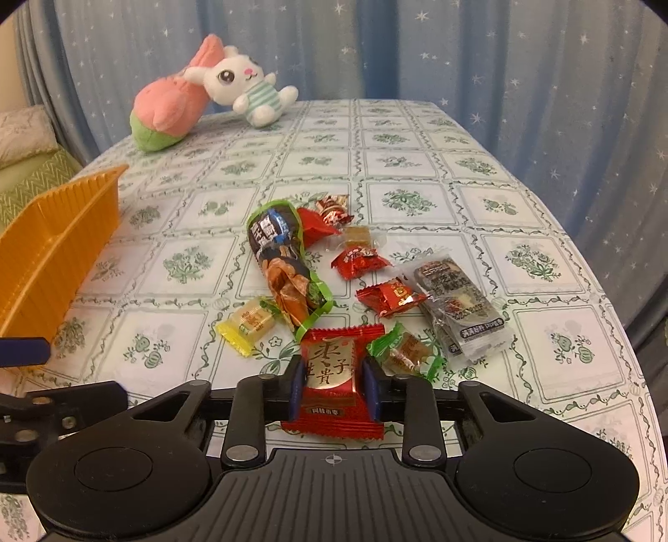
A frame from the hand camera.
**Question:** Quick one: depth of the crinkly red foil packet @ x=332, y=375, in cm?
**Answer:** 12.3 cm

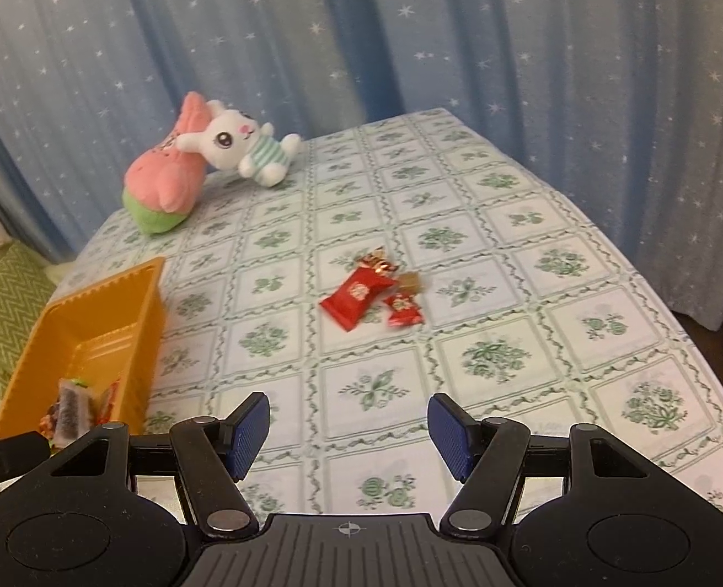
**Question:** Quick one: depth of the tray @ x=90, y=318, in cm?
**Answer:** 45.9 cm

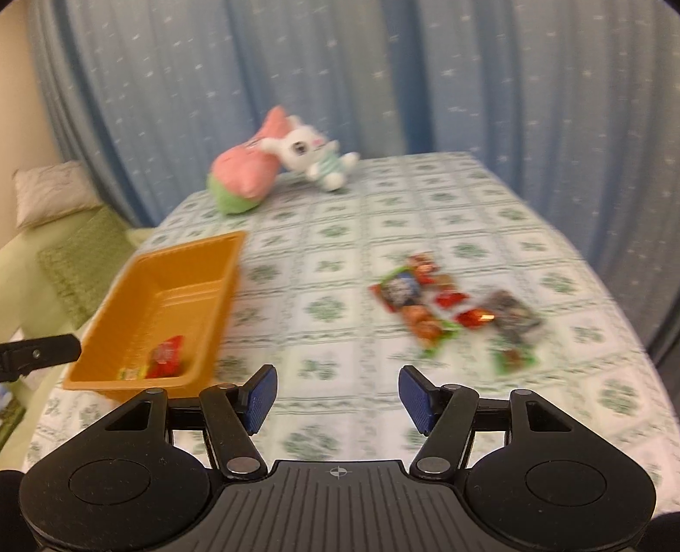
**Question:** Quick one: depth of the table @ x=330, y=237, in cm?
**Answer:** 51.6 cm

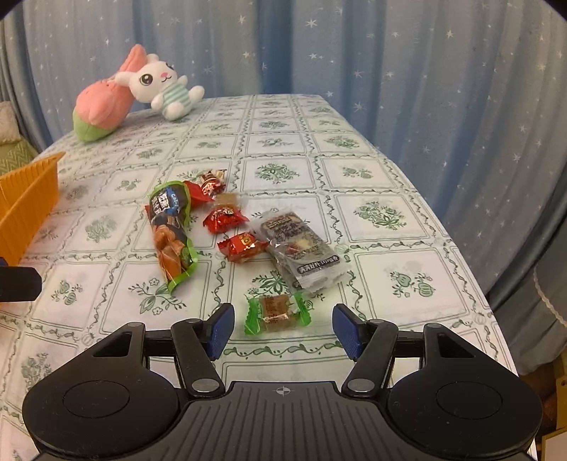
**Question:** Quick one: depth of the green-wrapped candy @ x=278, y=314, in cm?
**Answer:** 16.3 cm

